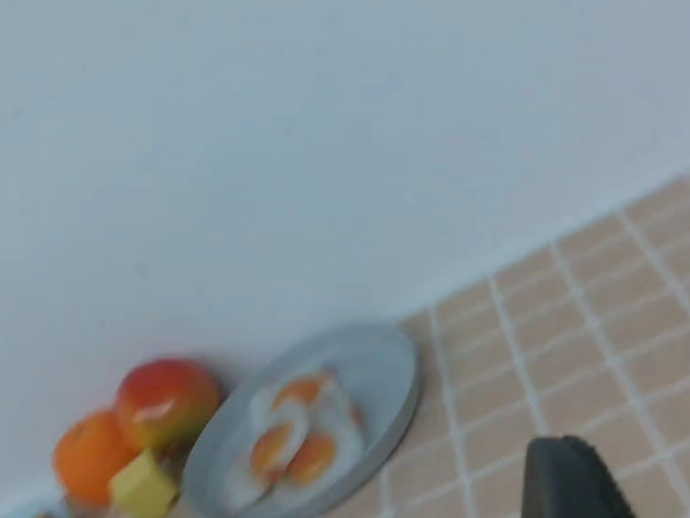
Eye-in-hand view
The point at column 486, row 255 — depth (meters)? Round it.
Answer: 0.60 m
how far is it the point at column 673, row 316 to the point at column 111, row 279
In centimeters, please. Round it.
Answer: 39 cm
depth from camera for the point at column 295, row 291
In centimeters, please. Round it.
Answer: 62 cm
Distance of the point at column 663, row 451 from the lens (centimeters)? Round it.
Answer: 38 cm
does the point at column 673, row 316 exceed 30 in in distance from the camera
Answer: No
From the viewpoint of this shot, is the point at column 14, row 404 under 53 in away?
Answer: Yes
